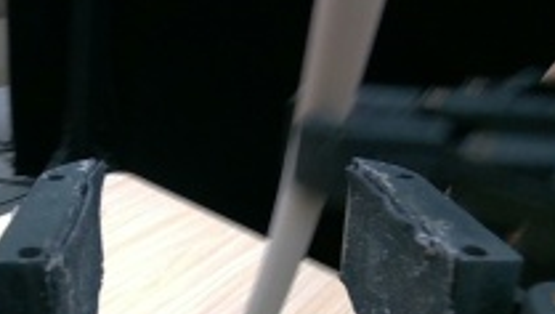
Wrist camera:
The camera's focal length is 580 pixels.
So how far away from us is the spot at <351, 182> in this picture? The camera is 10.8 cm from the spot at <351, 182>.
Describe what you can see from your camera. Two dark, worn gripper fingers reach in from the bottom corners, with a long pale rod slanting up between them. A blurry dark object crosses the view on the right, near the rod. Behind them are a light wood-grain surface and a mostly black background.
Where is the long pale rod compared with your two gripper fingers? Between the two fingers
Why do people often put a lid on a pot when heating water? A lid keeps the heat and steam in, so the water boils sooner.
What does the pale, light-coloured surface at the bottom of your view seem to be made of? It seems to be made of light wood, or something with a wood-grain finish.
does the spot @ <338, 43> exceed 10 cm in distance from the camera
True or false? true
